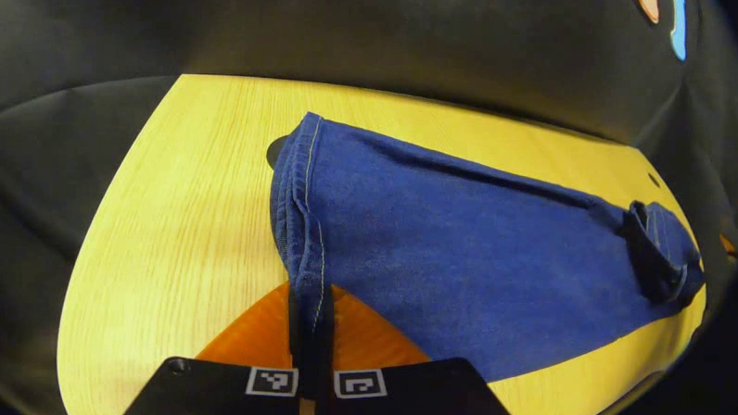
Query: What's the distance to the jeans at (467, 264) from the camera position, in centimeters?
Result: 20.0 centimeters
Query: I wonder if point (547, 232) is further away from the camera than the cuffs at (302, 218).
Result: Yes
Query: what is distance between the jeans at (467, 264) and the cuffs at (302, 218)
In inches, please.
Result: 4.7 inches
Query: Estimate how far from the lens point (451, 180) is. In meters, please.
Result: 0.250 meters
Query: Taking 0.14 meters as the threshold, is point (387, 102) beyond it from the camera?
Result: Yes
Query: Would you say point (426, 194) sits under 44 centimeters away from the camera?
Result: Yes
